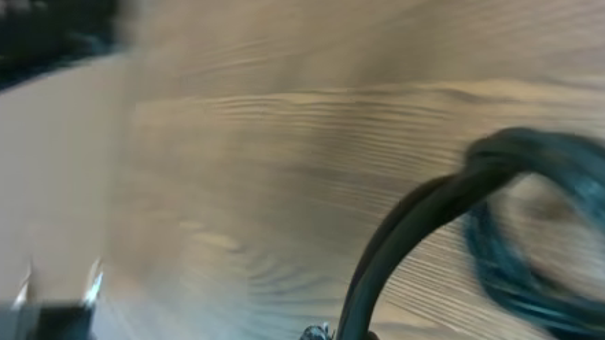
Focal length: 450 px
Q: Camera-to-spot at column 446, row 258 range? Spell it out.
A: two hundred eighty-two millimetres
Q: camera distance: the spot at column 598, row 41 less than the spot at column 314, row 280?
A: yes
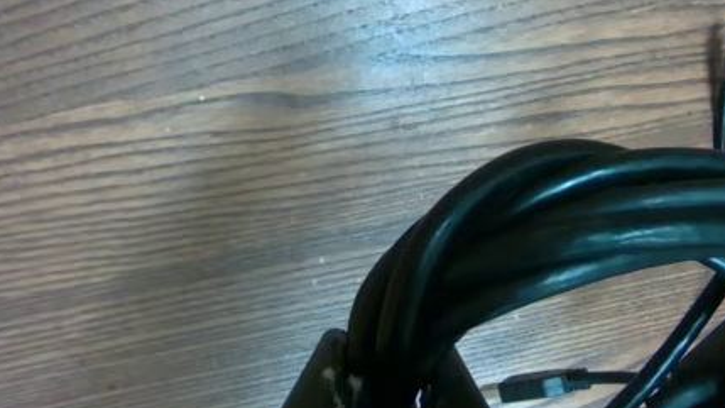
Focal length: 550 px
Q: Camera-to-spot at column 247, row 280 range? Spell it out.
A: two hundred fifty-two millimetres
